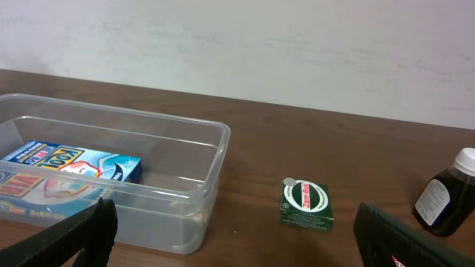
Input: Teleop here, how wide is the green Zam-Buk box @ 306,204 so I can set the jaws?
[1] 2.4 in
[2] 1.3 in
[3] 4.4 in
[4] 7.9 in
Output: [1] 2.4 in
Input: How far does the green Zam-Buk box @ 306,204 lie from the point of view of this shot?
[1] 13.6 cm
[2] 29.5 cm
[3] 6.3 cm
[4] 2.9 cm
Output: [2] 29.5 cm
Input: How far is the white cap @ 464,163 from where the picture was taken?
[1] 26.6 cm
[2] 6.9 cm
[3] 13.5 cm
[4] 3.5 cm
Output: [1] 26.6 cm
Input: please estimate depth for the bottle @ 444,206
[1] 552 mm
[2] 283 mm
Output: [2] 283 mm
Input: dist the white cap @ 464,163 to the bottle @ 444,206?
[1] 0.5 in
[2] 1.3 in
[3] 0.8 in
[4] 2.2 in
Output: [4] 2.2 in
